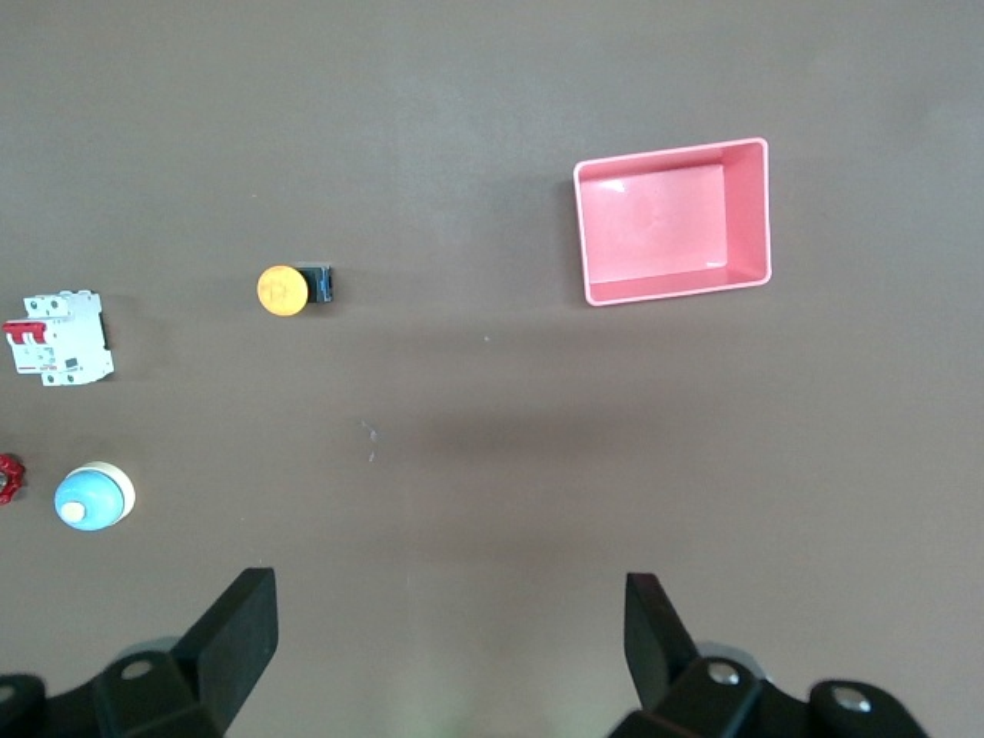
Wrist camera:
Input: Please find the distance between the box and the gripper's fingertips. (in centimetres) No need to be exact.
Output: 39 cm
